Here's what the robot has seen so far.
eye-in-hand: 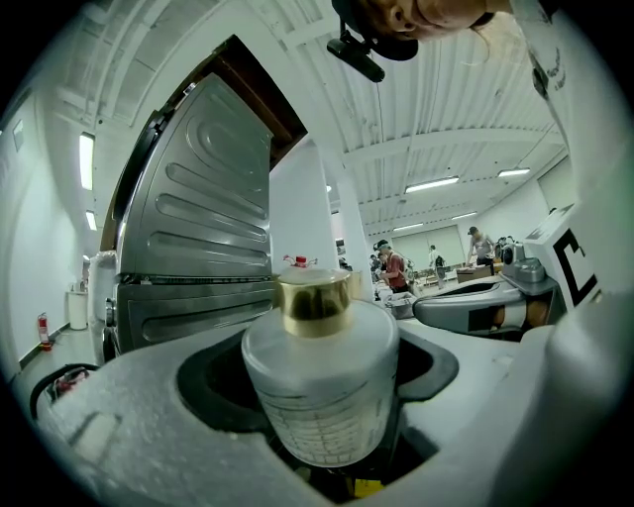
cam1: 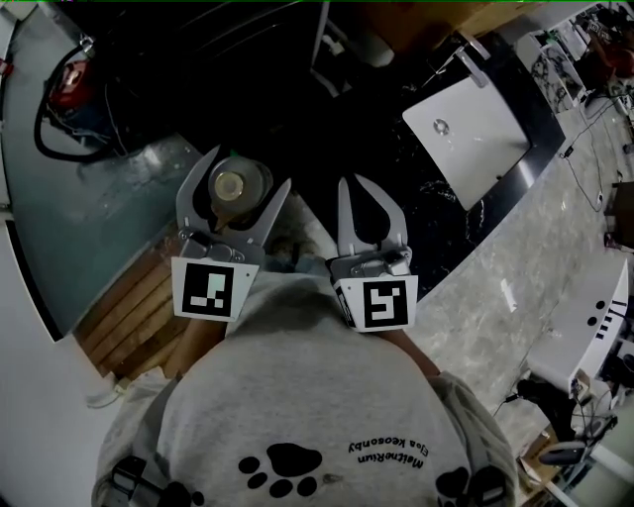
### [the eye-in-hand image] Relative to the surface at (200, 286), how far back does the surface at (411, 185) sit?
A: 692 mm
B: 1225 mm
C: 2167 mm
C

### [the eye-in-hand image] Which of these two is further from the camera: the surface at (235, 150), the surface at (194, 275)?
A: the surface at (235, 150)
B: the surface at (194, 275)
A

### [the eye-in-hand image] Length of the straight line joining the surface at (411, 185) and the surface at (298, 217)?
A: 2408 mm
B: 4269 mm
A

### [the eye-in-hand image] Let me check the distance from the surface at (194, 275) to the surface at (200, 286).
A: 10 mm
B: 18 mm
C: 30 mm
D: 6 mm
C

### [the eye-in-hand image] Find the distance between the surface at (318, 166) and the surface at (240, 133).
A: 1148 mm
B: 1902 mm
A

